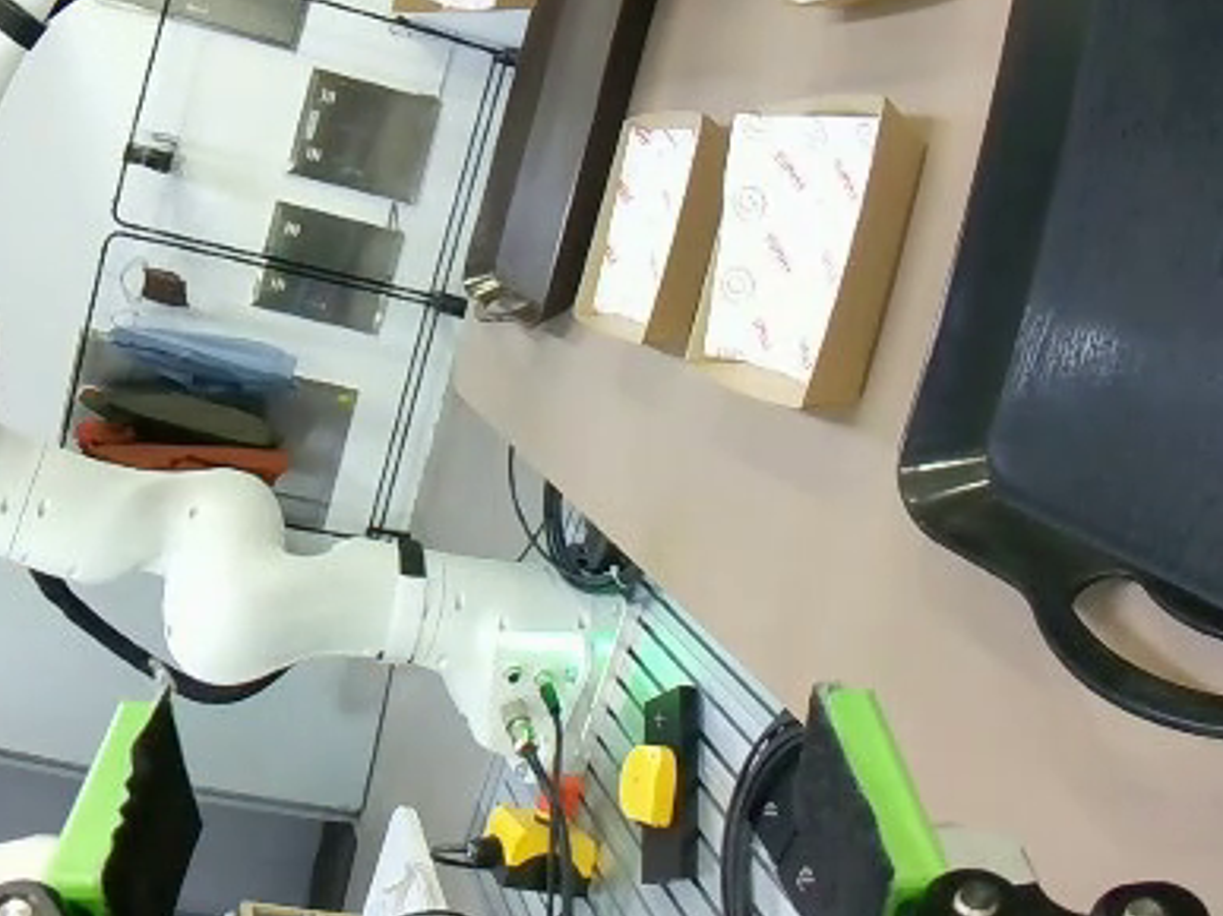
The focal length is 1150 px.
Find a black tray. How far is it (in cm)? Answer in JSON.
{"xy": [1199, 390], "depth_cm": 30.1}
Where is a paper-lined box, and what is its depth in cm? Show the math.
Pixel: (658, 222)
Opposite edges: (628, 339), (684, 115)
Span in pixels = √((684 − 628)² + (339 − 115)²) = 231 px
Real span ≈ 14.5 cm
Depth = focal length × real span ÷ span in pixels = 1150 × 14.5 ÷ 231 = 72.2 cm
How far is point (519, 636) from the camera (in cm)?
101.8
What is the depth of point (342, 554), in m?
1.027
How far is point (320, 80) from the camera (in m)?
4.249
